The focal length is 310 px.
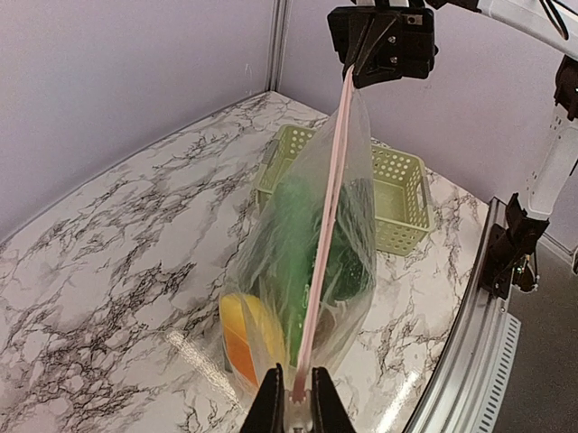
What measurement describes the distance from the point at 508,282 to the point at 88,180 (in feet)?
2.862

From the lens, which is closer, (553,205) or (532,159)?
(553,205)

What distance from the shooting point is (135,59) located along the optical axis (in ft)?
1.634

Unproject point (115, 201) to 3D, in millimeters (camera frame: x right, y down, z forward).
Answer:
(-340, -40, 509)

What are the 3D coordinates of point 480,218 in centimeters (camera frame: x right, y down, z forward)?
(42.5, -0.9, 61.2)

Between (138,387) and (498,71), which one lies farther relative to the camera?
(498,71)

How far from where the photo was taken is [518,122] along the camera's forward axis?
0.543m

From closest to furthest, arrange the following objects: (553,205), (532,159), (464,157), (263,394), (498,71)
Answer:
(263,394) → (553,205) → (498,71) → (532,159) → (464,157)

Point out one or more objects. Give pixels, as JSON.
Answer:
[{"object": "zipper", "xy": [330, 208]}]

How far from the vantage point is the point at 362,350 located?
1.283 ft

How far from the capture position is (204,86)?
693 mm

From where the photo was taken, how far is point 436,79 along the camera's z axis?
24.06 inches

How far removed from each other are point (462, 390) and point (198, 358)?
379mm

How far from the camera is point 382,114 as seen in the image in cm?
74.9

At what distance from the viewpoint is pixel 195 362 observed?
35.1 cm

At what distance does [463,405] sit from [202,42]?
86.7 cm

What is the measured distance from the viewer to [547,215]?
38.3cm

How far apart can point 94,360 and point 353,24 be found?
0.493m
